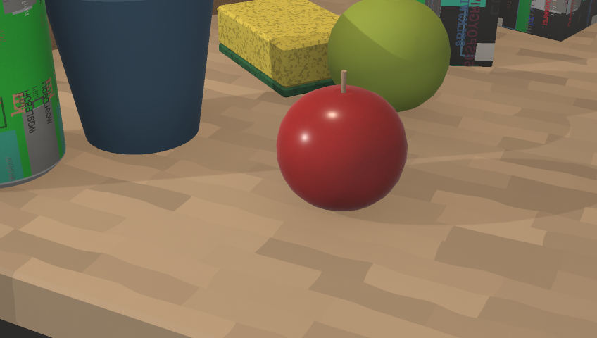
[INFO] closer to viewer pixel (529, 229) vs the sponge at (279, 42): pixel (529, 229)
[INFO] nearest pick (pixel (336, 2), pixel (171, 27)): pixel (171, 27)
[INFO] pixel (529, 229)–pixel (69, 113) distance: 273 millimeters
[INFO] measured depth of pixel (69, 113): 486 millimeters
[INFO] the sponge at (279, 42) ↔ pixel (204, 210) distance: 151 millimeters
[INFO] viewer distance to pixel (107, 216): 382 millimeters
[INFO] depth reading for pixel (204, 210): 387 millimeters
[INFO] 3D dist pixel (187, 202) to pixel (107, 216): 38 millimeters
